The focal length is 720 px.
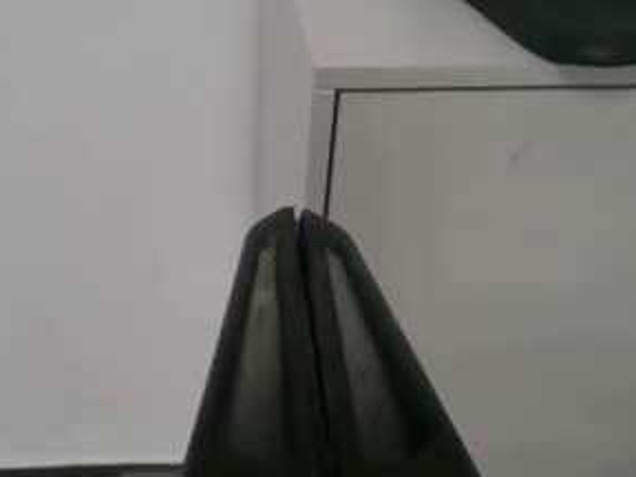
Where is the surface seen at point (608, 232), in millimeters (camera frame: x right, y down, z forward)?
(128, -2, 337)

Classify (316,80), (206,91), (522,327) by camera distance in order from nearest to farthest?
(316,80) < (522,327) < (206,91)

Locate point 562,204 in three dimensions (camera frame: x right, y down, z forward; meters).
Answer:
(0.103, -0.014, 0.322)

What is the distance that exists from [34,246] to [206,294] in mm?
160

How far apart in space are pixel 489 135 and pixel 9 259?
1.525 ft

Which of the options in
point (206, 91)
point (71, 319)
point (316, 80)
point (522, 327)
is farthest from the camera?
point (71, 319)

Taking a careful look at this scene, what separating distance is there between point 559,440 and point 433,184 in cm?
22.1

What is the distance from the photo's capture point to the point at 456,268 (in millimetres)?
335

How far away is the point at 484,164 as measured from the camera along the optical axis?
30.1 cm

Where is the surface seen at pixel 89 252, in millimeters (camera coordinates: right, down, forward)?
(-202, 12, 613)

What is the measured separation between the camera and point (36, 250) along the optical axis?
0.604m

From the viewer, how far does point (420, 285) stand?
0.339 metres

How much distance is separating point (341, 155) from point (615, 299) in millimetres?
170

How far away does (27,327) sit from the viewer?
2.156ft

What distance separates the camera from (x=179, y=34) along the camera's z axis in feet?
1.679

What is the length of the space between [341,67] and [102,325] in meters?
0.480

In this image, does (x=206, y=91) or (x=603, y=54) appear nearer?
(x=603, y=54)

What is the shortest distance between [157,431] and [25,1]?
479mm

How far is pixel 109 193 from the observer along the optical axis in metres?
0.581

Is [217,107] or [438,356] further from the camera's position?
[217,107]

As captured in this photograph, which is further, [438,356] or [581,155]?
[438,356]

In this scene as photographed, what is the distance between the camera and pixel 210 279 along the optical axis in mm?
649

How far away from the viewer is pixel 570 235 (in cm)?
33.4
